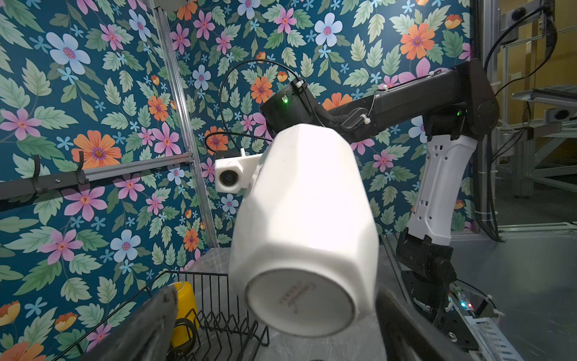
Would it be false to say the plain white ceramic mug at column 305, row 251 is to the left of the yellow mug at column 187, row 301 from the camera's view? Yes
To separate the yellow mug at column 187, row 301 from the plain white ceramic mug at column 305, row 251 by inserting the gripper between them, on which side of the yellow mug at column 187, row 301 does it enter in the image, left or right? Right
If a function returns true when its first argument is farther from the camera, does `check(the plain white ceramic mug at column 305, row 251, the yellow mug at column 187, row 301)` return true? No
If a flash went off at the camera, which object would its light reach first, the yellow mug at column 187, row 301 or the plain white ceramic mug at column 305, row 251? The plain white ceramic mug
